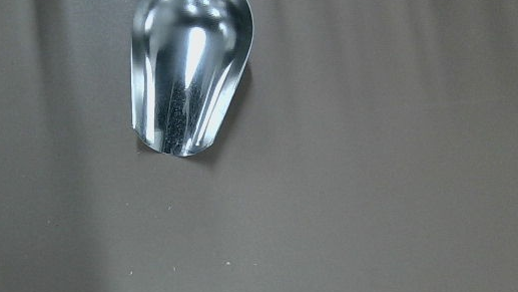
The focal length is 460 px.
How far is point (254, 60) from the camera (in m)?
0.405
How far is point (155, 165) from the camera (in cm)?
39.5
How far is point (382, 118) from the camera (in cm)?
40.9
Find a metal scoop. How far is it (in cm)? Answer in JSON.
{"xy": [193, 19], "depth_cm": 37.0}
